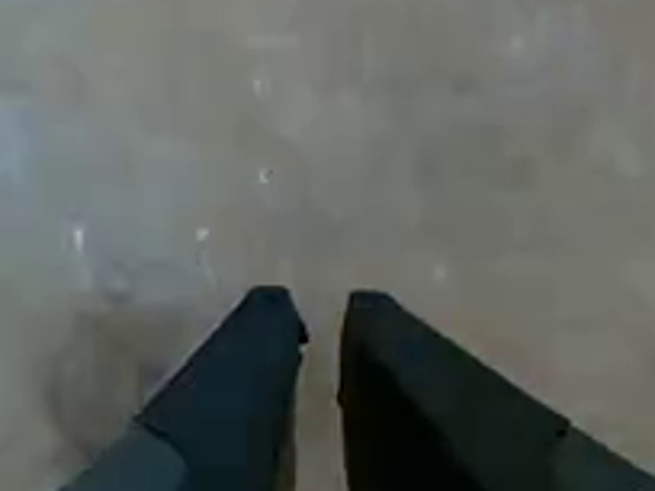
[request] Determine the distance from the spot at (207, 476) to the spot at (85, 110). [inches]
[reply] 2.0
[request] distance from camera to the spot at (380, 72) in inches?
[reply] 4.3
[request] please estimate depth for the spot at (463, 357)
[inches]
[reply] 3.6
